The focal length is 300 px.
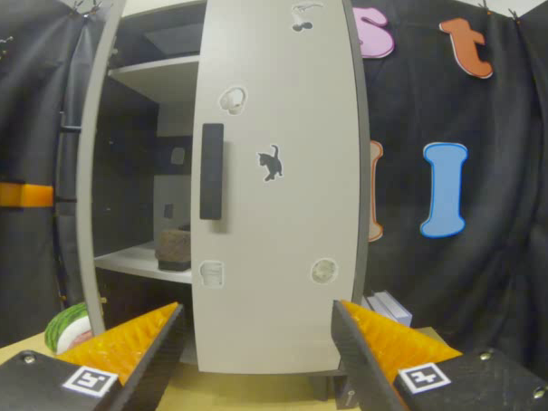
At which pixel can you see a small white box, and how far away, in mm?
(387,305), 578 mm

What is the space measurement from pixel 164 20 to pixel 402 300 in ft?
3.774

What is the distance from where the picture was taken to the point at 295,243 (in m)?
0.454

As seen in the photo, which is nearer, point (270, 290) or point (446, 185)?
point (270, 290)

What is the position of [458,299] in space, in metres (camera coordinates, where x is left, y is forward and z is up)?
(-0.658, 0.833, -0.386)

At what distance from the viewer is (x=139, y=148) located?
69.2cm

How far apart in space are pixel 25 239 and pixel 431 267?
1378mm

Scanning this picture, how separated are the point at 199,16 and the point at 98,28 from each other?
650 millimetres

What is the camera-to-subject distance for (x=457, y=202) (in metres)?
0.793

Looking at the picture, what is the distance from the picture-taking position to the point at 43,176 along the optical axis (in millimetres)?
784

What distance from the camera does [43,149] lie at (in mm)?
777

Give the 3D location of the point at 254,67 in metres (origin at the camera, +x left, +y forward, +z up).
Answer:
(0.029, 0.429, 0.258)

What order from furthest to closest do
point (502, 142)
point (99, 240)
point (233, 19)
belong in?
point (502, 142)
point (99, 240)
point (233, 19)

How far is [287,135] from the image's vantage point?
1.450 ft

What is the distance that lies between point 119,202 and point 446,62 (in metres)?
1.093

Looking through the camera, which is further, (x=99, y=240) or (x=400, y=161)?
(x=400, y=161)

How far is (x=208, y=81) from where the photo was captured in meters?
0.424

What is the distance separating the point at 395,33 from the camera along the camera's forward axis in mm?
735
